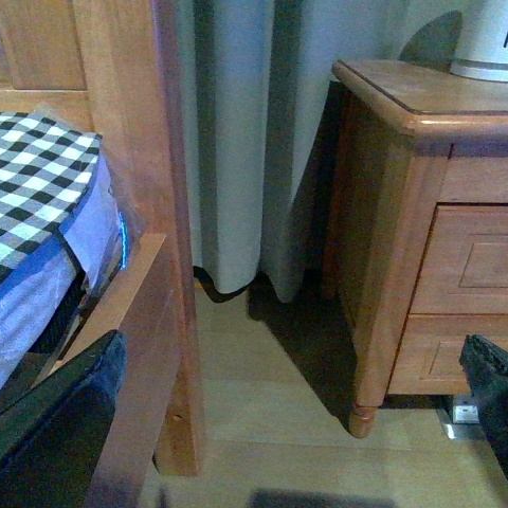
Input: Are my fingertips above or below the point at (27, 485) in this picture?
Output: The fingertips appear above the point at (27, 485) in the picture.
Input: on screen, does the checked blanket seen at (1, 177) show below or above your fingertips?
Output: In the photo, the checked blanket seen at (1, 177) is above the fingertips.
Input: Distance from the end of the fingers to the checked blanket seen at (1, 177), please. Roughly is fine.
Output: Distance is 240 millimeters.
